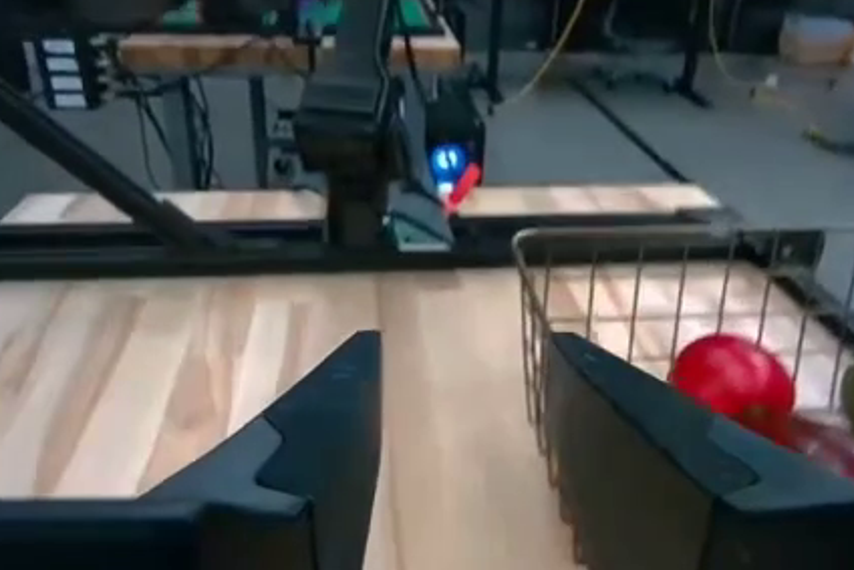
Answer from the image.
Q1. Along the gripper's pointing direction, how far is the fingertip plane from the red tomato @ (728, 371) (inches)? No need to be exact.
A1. 9

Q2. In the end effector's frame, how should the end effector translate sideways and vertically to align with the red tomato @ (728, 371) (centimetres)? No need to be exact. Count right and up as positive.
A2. [16, -13]

